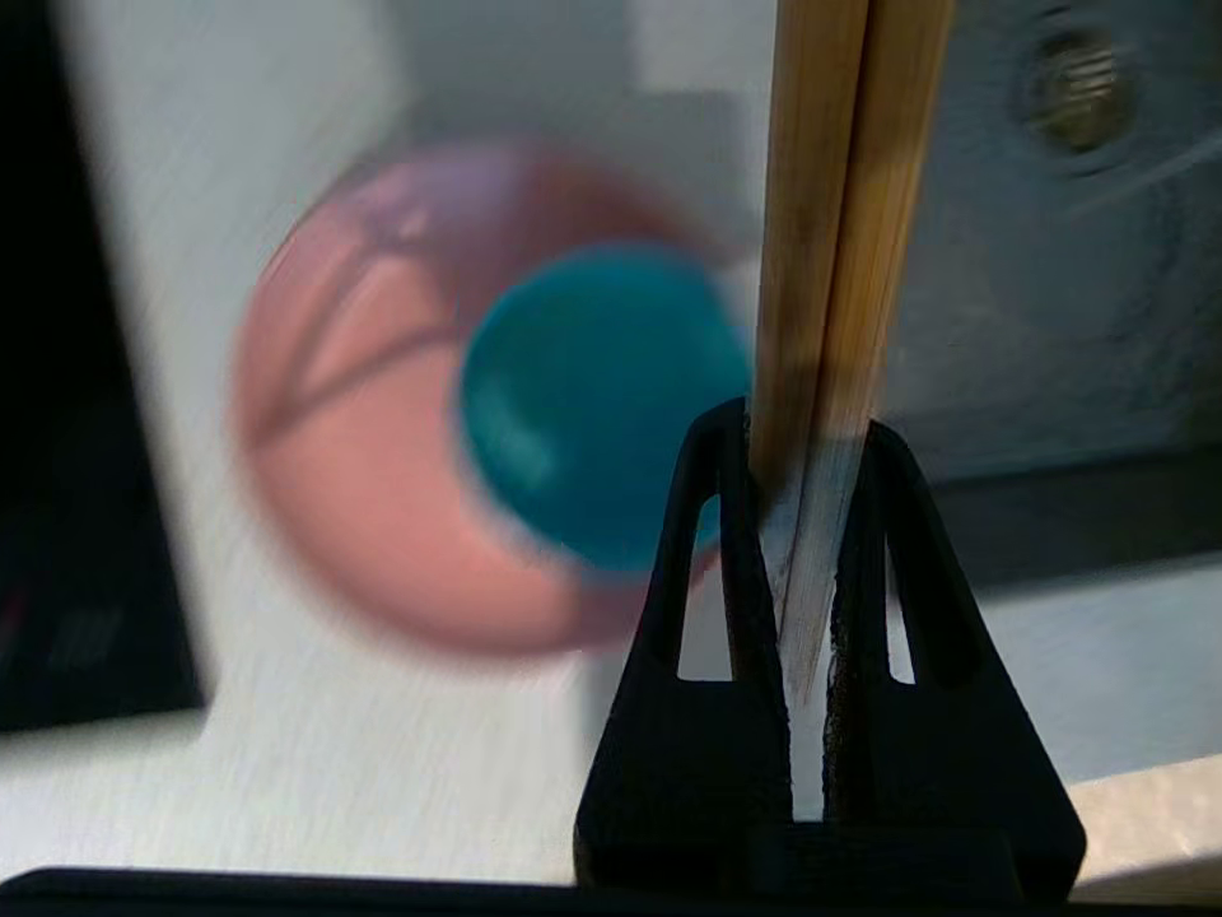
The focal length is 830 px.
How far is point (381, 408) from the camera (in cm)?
32.6
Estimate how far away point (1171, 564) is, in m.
0.41
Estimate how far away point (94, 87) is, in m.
0.30
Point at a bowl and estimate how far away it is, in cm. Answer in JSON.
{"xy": [589, 394], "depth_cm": 29.3}
